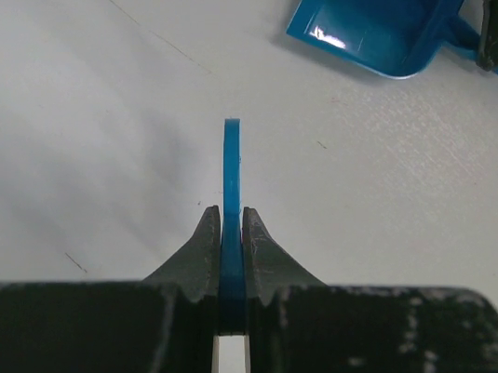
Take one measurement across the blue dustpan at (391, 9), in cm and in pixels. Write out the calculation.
True span ≈ 12.8 cm
Edge pixels: (297, 9), (459, 9)
Apparent span = 459 - 297 = 162 px
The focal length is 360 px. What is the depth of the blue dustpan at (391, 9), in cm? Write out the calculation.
Distance = focal length · true span / apparent span = 360 · 12.8 / 162 = 28.4 cm
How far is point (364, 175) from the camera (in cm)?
31.5
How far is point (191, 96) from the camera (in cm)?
30.9
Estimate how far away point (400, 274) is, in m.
0.321
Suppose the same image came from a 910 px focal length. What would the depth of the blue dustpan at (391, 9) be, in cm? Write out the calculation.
Distance = focal length · true span / apparent span = 910 · 12.8 / 162 = 71.9 cm
